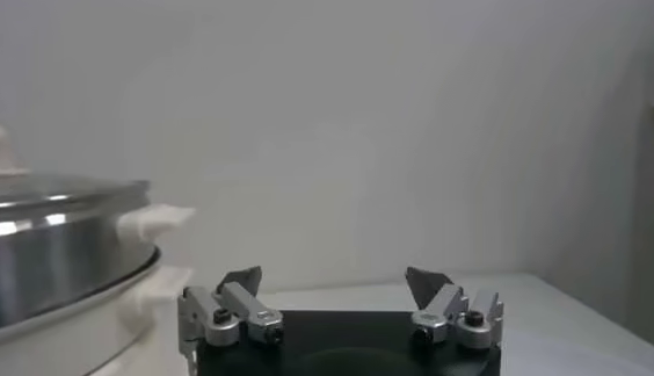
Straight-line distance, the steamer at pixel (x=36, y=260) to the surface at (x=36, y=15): 23.4 in.
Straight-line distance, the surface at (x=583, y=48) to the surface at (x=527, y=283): 15.8 in.
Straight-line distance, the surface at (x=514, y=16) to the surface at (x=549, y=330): 19.2 in.
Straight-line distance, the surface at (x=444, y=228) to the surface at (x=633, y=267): 13.6 in.
